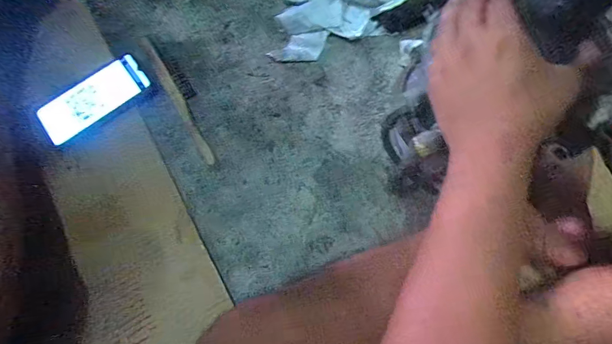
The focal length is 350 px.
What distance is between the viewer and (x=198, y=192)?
0.482 m

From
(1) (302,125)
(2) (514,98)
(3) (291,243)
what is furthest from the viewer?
(1) (302,125)

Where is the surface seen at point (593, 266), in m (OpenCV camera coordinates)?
(0.304, 0.100, 0.373)

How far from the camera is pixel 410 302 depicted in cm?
25.9

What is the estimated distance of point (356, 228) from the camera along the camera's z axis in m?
0.469

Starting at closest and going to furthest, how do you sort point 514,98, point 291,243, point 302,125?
point 514,98, point 291,243, point 302,125

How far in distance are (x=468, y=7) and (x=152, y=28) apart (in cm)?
45.8

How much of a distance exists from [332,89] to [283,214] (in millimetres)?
201

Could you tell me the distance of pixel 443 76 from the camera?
0.294 m

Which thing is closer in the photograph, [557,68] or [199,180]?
[557,68]

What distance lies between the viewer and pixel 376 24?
0.551 meters

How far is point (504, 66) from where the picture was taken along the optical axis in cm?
25.5

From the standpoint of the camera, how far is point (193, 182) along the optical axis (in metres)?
0.486

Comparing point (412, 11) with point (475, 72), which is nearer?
point (475, 72)

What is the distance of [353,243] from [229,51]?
340 mm

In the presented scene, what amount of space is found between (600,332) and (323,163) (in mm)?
342

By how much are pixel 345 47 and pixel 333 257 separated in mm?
313

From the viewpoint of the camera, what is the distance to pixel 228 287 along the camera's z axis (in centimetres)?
44.6

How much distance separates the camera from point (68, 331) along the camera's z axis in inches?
14.57

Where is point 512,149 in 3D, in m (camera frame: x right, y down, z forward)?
(0.147, -0.016, 0.250)

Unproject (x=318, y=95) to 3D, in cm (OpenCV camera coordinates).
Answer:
(1.9, -11.3, 52.5)

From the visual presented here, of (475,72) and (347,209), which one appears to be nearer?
(475,72)

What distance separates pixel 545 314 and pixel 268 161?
1.194 ft
